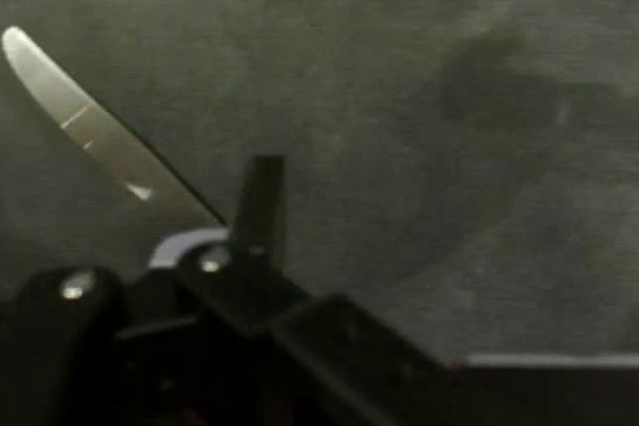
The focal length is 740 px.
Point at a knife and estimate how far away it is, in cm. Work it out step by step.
Pixel: (90, 125)
Endpoints: (2, 44), (202, 226)
Span in pixels = √((202 − 2)² + (226 − 44)²) = 270 px
Real span ≈ 8.9 cm
Depth = focal length × real span / span in pixels = 740 × 8.9 / 270 = 24.4 cm
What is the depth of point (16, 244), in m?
0.28
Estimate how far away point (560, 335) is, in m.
0.25
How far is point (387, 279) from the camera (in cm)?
25.5
